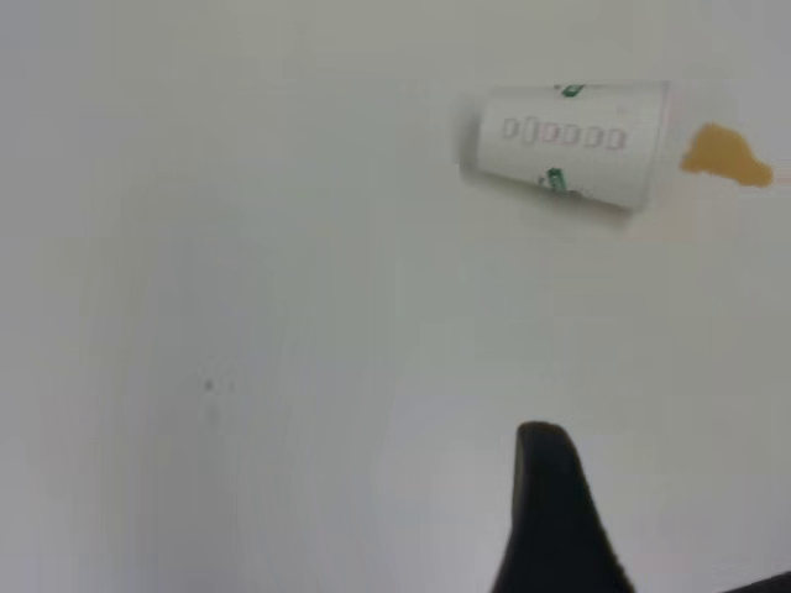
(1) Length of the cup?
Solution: 120 millimeters.
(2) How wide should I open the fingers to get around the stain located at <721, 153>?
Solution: 57 millimeters.
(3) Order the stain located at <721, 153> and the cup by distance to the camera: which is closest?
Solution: The cup.
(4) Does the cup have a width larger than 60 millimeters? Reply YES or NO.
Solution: YES.
